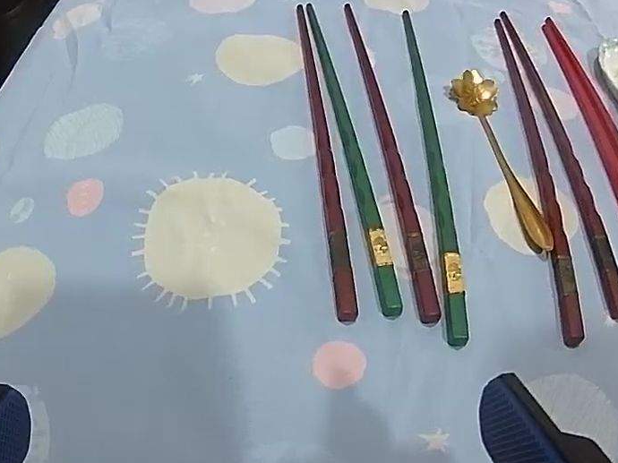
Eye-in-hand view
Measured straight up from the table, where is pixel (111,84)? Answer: about 0 mm
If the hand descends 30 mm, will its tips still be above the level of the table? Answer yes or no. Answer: yes
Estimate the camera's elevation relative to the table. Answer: about 184 mm
